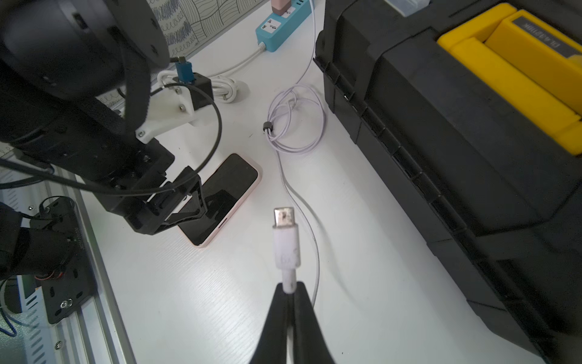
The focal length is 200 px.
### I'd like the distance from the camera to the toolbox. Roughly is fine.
6 inches

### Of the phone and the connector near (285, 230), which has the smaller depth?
the connector

